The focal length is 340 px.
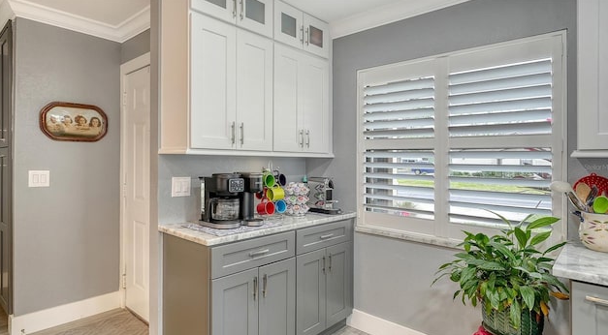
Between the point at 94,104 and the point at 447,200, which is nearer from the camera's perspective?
the point at 447,200

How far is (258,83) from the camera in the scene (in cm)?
235

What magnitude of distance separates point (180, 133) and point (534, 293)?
2.03 m

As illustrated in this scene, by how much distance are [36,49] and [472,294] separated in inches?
138

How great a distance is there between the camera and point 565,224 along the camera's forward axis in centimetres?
191

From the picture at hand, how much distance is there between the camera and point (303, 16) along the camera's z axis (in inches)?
106

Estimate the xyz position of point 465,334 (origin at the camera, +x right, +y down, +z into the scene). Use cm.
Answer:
(108, 111, 225)

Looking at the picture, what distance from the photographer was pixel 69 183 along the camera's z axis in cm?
286

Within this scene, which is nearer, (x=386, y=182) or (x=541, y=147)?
(x=541, y=147)

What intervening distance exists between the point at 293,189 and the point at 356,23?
1443mm

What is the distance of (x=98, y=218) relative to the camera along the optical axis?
119 inches

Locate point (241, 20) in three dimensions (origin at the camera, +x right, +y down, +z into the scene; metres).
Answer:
(-0.41, -0.97, 2.23)

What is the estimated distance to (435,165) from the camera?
2.35m

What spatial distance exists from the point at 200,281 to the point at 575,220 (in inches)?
83.4

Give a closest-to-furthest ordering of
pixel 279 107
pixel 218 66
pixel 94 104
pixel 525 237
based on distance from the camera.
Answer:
pixel 525 237, pixel 218 66, pixel 279 107, pixel 94 104

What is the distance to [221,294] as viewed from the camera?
187cm

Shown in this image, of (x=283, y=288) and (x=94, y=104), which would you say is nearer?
(x=283, y=288)

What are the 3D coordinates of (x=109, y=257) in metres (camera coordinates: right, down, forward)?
(-1.78, 0.82, 3.11)

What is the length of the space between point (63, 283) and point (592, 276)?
3533mm

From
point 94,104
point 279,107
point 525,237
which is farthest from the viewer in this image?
point 94,104

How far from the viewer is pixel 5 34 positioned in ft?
9.14

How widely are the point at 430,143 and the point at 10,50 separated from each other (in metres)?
3.29

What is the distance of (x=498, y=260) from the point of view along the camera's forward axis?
1.70 m
